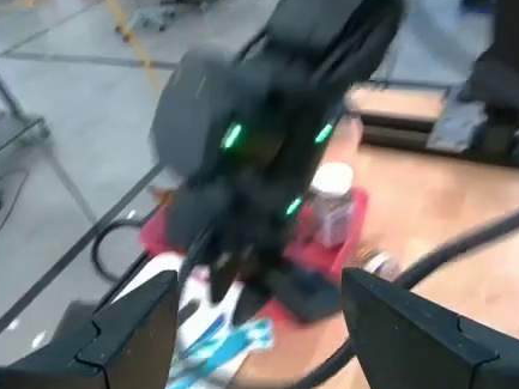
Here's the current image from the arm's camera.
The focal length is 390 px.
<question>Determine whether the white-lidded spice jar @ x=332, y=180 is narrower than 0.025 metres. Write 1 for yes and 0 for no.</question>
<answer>0</answer>
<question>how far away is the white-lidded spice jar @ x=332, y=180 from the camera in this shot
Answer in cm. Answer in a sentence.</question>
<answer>The range from the camera to the white-lidded spice jar @ x=332, y=180 is 44.8 centimetres.</answer>
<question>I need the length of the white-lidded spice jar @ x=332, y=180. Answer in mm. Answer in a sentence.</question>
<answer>The physical length of the white-lidded spice jar @ x=332, y=180 comes to roughly 105 millimetres.</answer>
